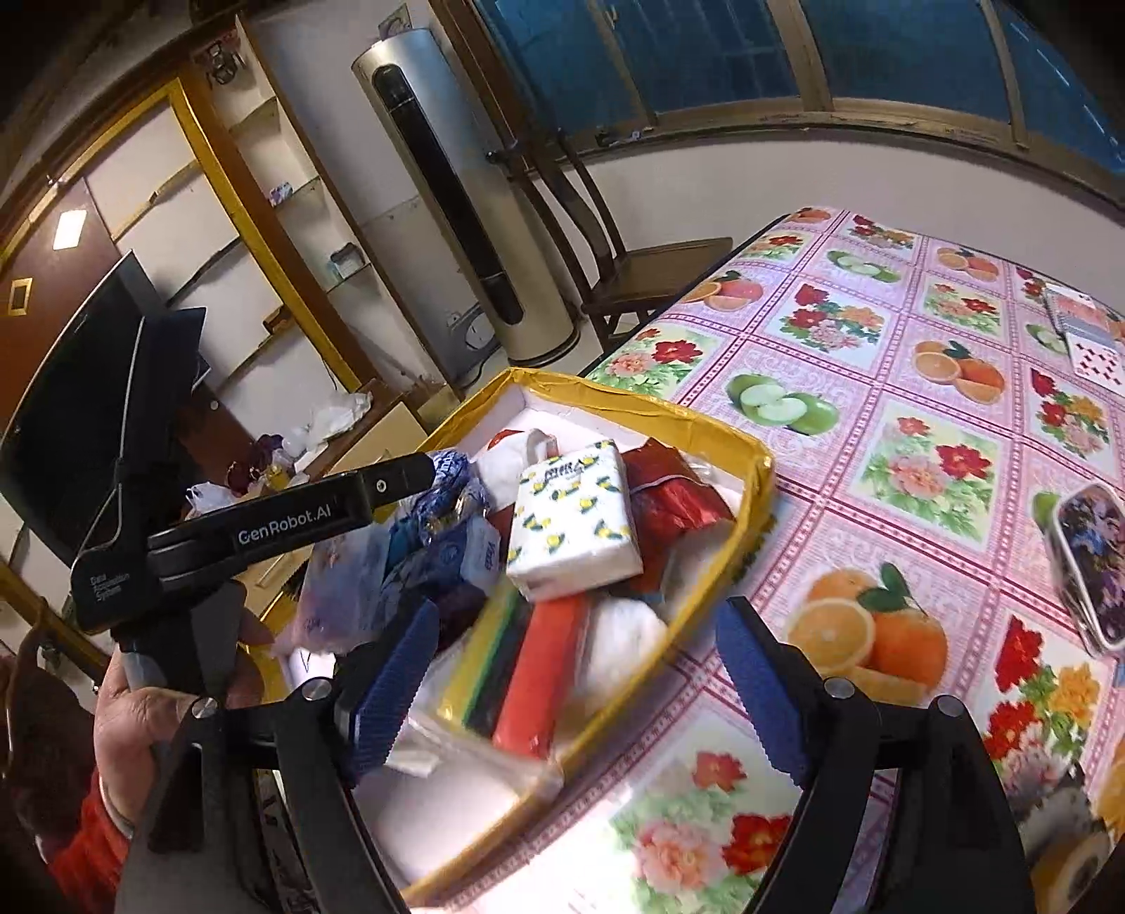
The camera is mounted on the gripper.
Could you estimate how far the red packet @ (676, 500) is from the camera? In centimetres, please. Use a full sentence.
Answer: From the lens, the red packet @ (676, 500) is about 20.7 cm away.
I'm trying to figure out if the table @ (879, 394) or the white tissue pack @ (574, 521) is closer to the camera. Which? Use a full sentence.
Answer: Of the table @ (879, 394) and the white tissue pack @ (574, 521), the camera is closer to the white tissue pack.
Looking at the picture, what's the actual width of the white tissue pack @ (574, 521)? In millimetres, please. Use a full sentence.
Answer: The real-world width of the white tissue pack @ (574, 521) is close to 55 mm.
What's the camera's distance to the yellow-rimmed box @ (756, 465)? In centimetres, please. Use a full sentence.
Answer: Relative to the camera, the yellow-rimmed box @ (756, 465) sits at a depth of 20.6 cm.
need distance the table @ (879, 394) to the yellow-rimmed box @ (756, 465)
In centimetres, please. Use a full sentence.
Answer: The direct distance between the table @ (879, 394) and the yellow-rimmed box @ (756, 465) works out to 15.1 cm.
